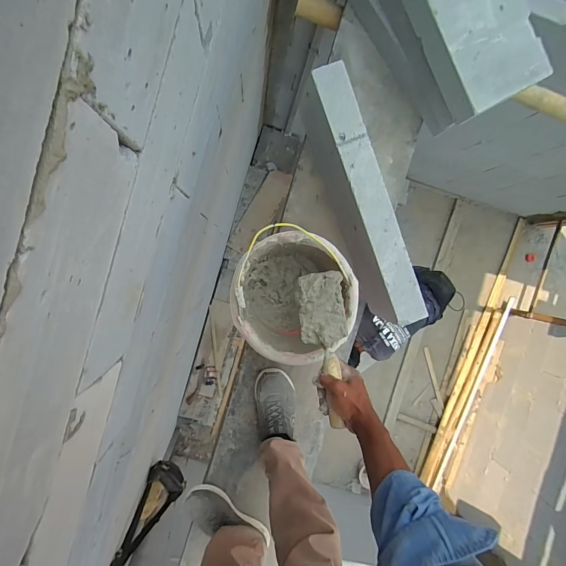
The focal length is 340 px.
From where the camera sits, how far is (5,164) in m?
0.234

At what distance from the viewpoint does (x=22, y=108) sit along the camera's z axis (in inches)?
9.20

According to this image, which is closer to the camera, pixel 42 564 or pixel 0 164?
pixel 0 164

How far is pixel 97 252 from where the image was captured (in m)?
0.422

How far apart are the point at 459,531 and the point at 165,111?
0.651 metres

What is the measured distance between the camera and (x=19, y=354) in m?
0.314

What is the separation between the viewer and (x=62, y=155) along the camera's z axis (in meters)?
0.283

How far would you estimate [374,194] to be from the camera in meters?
0.751

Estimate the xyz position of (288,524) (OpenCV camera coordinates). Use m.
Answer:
(0.010, 0.483, 0.676)

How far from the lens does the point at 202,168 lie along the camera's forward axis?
894 mm

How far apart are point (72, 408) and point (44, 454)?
65 mm

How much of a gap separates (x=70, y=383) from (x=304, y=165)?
736 millimetres

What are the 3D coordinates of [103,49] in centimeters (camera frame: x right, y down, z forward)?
(-16.1, -20.9, 30.3)

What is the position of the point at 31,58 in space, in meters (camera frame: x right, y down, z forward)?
(-0.171, -0.152, 0.229)

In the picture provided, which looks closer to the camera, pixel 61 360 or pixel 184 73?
pixel 61 360

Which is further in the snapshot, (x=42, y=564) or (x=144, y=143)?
(x=42, y=564)

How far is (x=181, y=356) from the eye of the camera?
2414 mm

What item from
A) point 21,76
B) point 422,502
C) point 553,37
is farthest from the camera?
point 553,37

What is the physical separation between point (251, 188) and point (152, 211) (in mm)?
1984

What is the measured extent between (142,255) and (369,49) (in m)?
0.796

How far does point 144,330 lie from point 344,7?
3.200 feet

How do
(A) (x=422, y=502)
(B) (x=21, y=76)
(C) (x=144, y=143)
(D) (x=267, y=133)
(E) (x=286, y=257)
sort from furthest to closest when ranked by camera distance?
(D) (x=267, y=133) → (E) (x=286, y=257) → (C) (x=144, y=143) → (A) (x=422, y=502) → (B) (x=21, y=76)

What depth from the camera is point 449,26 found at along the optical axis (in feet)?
2.310
